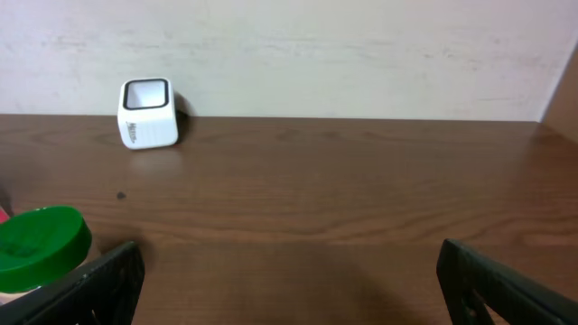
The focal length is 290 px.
What is the remaining forward travel for the fingers to reach the green lid near (45, 236)?
9.5 cm
Which direction and how far sideways to align the fingertips with the green lid near (45, 236)?
17.5 cm to the left
